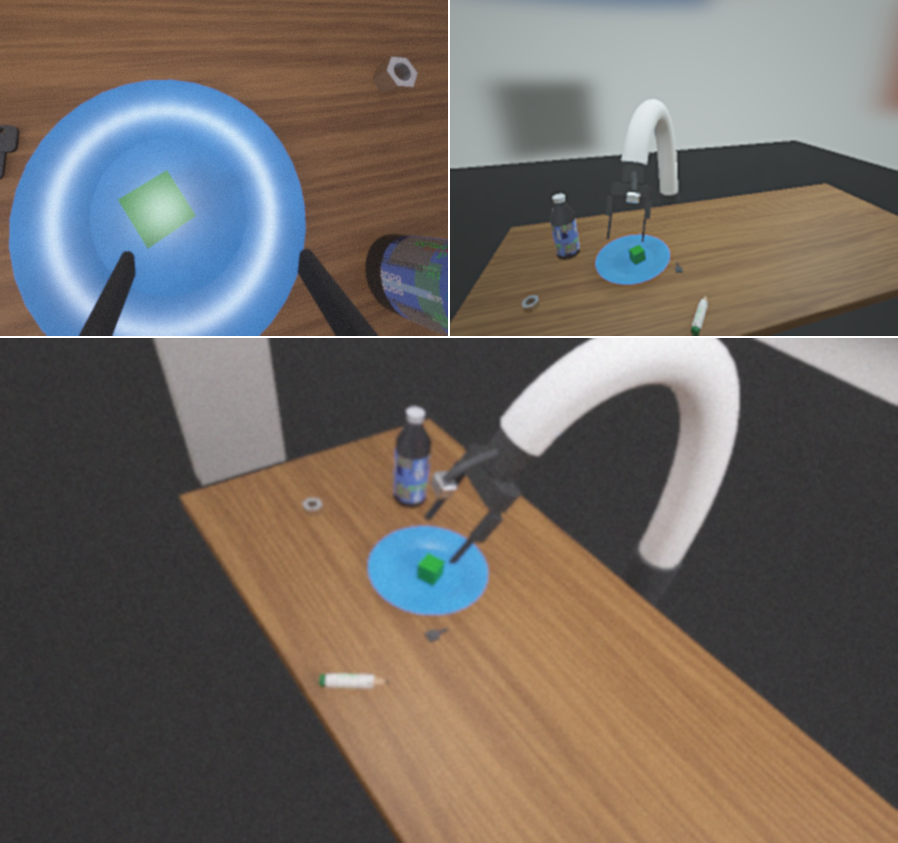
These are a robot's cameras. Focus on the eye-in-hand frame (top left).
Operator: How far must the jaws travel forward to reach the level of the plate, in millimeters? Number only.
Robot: 36
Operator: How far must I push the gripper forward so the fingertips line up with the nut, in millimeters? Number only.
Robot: 124
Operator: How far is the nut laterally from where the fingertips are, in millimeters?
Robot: right: 181
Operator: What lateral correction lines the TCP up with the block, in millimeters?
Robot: left: 36
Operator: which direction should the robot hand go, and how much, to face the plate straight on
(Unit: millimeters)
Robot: left: 15, down: 28
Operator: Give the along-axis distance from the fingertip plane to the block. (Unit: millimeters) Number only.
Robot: 18
